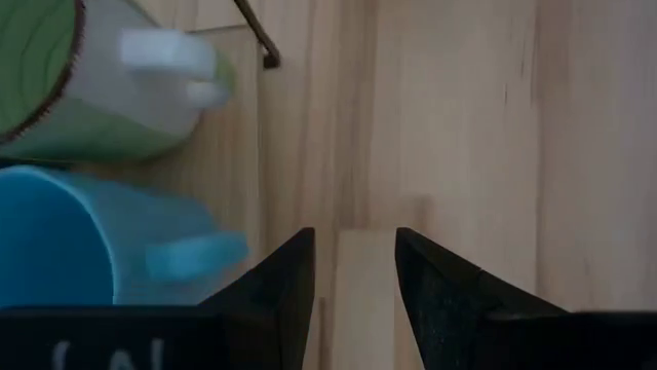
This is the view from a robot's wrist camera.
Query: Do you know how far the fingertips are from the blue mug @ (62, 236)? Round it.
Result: The blue mug @ (62, 236) is 0.14 m away.
